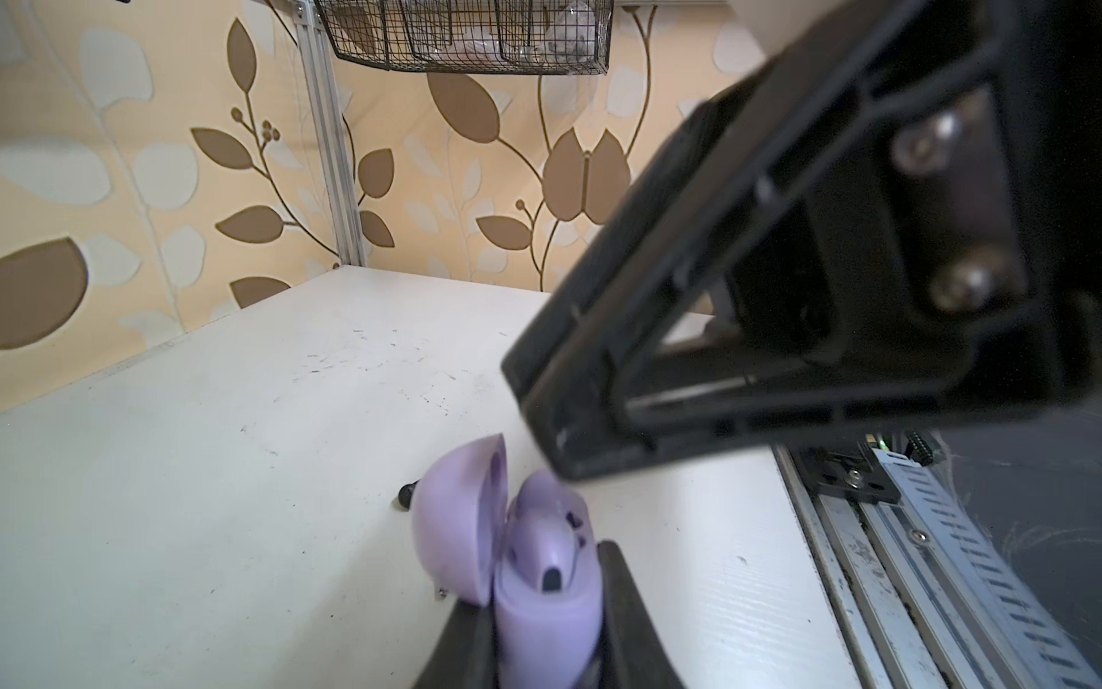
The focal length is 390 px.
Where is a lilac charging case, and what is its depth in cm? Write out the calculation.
Pixel: (514, 558)
Edge pixels: (463, 600), (588, 520)
Size in the image = sqrt((588 - 463)**2 + (600 - 520)**2) = 148 px
Actual size ~ 2.9 cm
Depth = focal length * actual size / size in the image = 390 * 2.9 / 148 = 7.6 cm
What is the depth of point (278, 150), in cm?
62.7
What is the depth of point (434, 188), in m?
0.724
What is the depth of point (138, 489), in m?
0.292
